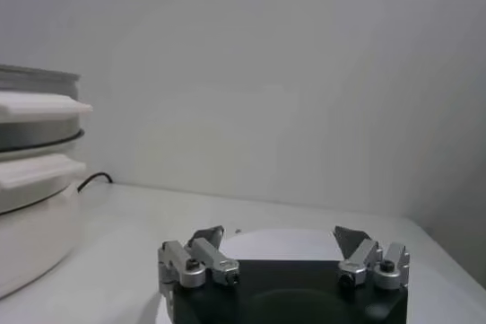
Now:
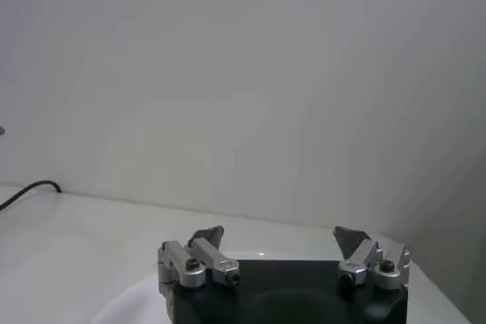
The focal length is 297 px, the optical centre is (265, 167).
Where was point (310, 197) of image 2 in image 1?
[336, 183]
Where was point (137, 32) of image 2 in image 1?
[177, 38]
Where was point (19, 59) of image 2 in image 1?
[76, 67]
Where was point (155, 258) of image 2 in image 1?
hidden
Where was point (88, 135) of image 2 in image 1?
[135, 131]
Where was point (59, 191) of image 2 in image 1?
[111, 182]
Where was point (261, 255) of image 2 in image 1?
[294, 234]
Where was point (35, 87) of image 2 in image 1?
[89, 91]
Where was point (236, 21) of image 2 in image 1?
[265, 25]
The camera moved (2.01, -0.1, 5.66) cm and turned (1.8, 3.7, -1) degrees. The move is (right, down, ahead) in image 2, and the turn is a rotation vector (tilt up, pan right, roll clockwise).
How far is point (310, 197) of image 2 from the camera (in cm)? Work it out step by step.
In image 1: (336, 183)
Lens distortion: small
Corrected for the turn = (336, 183) rotated by (-1.8, -3.7, 1) degrees = (316, 193)
Shift in x = 316 − 310 = 6 px, too small to triangulate
Depth ≈ 57.0 cm
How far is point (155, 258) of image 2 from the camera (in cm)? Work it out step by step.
In image 1: hidden, so can't triangulate
Depth ≈ 38.2 cm
